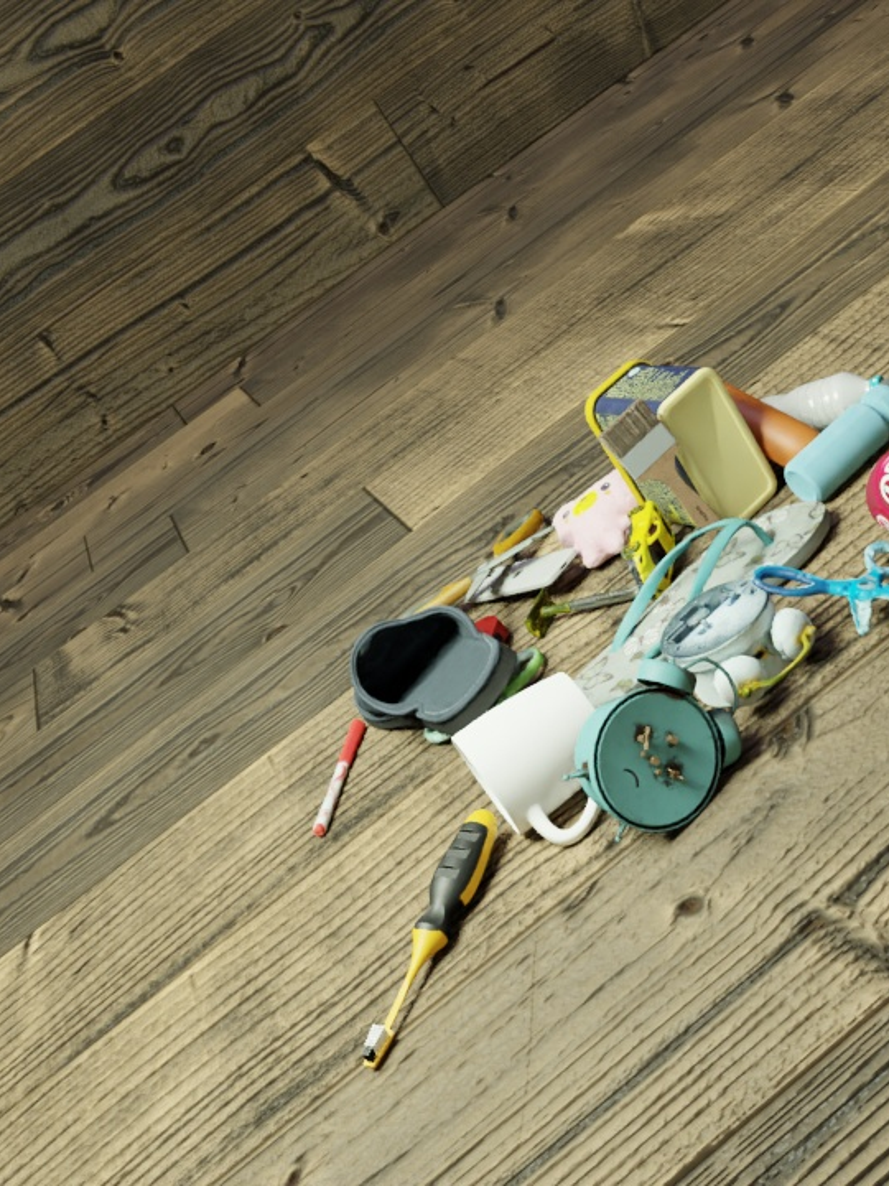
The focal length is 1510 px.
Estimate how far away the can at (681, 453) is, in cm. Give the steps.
Opposite edges: (630, 362), (726, 517)
Physical size parallel to the image plane ≈ 14.9 cm
Size in pixels = √((726 - 630)² + (517 - 362)²) = 182 px
Distance = focal length × physical size / size in pixels = 1510 × 14.9 / 182 = 123.6 cm
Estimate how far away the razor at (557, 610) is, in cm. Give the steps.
Opposite edges: (528, 633), (633, 590)
Physical size parallel to the image plane ≈ 9.3 cm
Size in pixels = √((633 - 528)² + (633 - 590)²) = 113 px
Distance = focal length × physical size / size in pixels = 1510 × 9.3 / 113 = 124.3 cm
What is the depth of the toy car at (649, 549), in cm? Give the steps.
Opposite edges: (650, 501), (640, 587)
Physical size parallel to the image plane ≈ 6.9 cm
Size in pixels = √((650 - 640)² + (587 - 501)²) = 87 px
Distance = focal length × physical size / size in pixels = 1510 × 6.9 / 87 = 119.8 cm
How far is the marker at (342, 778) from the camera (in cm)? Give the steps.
Opposite edges: (361, 719), (317, 837)
Physical size parallel to the image plane ≈ 10.3 cm
Size in pixels = √((361 - 317)² + (837 - 719)²) = 126 px
Distance = focal length × physical size / size in pixels = 1510 × 10.3 / 126 = 123.4 cm
